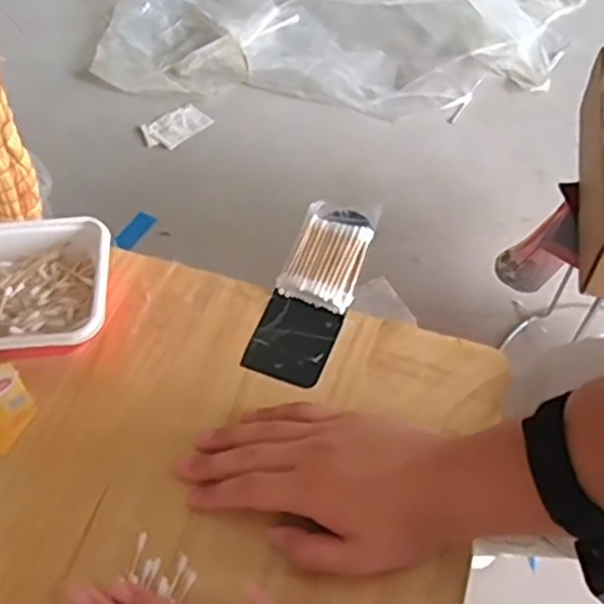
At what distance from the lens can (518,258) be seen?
0.785 m

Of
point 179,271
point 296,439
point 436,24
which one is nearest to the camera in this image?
point 296,439

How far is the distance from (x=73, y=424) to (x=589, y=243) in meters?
0.476

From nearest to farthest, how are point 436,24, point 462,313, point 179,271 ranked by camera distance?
point 179,271 < point 462,313 < point 436,24

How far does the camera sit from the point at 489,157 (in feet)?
4.302

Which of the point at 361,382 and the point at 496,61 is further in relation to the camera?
the point at 496,61

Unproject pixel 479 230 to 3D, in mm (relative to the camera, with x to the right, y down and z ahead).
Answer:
(314, -127, 1246)

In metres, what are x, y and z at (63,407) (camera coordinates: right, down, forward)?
(-0.173, 0.076, 0.513)

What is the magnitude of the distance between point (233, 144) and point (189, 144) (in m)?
0.086

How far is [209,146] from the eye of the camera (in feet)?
4.388

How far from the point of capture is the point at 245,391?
0.518 meters

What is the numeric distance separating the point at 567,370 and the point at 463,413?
84 millimetres

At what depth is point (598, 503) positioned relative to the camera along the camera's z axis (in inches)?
13.82

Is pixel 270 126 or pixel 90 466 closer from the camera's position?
pixel 90 466

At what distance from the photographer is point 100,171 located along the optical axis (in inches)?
50.53

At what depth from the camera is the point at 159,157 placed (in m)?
1.314

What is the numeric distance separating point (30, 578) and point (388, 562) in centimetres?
22.4

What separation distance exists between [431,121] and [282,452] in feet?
3.359

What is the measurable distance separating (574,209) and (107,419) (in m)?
0.475

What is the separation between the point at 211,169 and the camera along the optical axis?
1.309m

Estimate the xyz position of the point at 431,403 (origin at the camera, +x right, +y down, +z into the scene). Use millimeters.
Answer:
(91, 72, 505)

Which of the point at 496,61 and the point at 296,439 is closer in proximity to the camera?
the point at 296,439

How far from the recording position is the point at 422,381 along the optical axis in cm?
51.4
